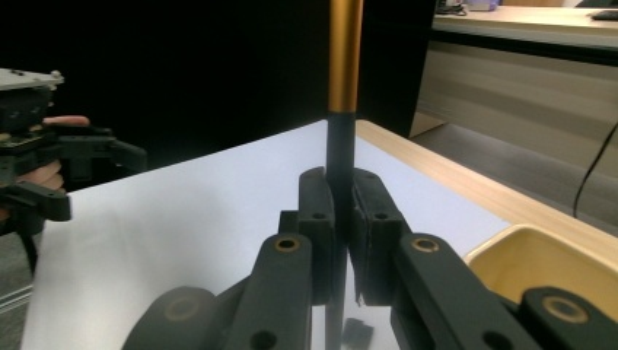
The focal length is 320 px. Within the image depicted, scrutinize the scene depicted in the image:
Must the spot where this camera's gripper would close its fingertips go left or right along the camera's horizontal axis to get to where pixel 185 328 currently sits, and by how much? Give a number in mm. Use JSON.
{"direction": "left", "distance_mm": 29}

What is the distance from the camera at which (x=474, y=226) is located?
376mm

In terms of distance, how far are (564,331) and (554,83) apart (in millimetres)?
1483

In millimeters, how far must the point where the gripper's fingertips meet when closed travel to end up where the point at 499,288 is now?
203

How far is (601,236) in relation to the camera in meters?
0.380

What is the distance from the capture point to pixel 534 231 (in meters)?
0.215

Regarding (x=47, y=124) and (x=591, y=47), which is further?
(x=591, y=47)

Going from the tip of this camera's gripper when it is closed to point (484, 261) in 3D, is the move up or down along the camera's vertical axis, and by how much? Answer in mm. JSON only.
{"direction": "down", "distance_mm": 52}

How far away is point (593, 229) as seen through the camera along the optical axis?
1.285ft

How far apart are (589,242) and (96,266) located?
1.878 feet

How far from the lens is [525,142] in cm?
133.6

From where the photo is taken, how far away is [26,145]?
0.909ft

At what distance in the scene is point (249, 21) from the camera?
0.825 metres

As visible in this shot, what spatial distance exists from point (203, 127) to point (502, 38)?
91.7cm

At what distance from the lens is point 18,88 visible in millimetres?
277

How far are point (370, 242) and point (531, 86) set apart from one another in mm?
1506

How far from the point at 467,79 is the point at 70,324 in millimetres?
1616

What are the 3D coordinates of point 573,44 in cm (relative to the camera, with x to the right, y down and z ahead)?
(69.1, -33.7, 81.9)

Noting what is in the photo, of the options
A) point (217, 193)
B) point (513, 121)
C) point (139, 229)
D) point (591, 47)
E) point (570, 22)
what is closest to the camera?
point (139, 229)

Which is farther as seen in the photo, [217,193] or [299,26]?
[299,26]

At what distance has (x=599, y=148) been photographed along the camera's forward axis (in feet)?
3.716

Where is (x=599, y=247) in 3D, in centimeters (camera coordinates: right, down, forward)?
(33.9, 8.6, 36.6)

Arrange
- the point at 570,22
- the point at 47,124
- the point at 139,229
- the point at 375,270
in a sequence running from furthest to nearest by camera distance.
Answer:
the point at 570,22, the point at 139,229, the point at 47,124, the point at 375,270

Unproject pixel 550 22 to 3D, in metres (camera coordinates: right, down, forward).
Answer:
(0.852, -0.533, 1.107)

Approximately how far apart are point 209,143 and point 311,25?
1.491 ft

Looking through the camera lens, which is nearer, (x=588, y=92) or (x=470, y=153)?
(x=588, y=92)

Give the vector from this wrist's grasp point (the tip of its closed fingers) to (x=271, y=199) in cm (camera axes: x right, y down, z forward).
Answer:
(-6.0, 2.9, 33.2)
